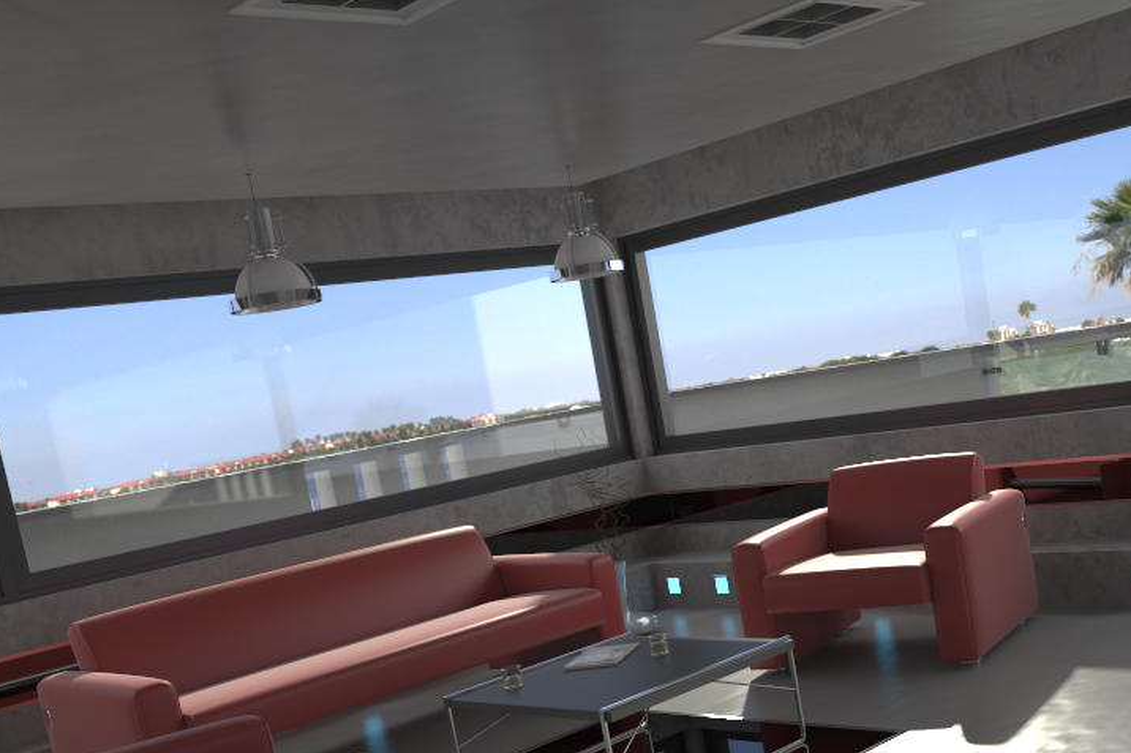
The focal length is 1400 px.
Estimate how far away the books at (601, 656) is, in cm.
579.5
